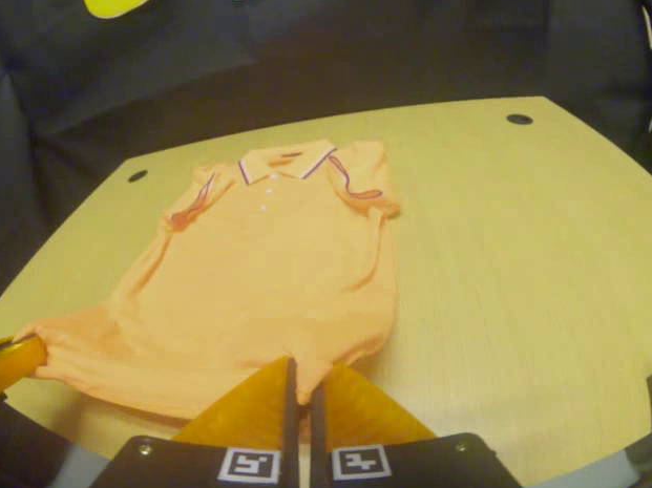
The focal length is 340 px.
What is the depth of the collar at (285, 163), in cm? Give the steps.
Real size ≈ 15.2 cm
Edge pixels: (240, 170), (325, 157)
Size in the image = sqrt((325 - 240)^2 + (170 - 157)^2) = 86 px
Depth = focal length * real size / size in the image = 340 * 15.2 / 86 = 60.1 cm
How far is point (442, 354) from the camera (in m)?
0.243
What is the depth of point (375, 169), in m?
0.480
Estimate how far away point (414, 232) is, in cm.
37.2
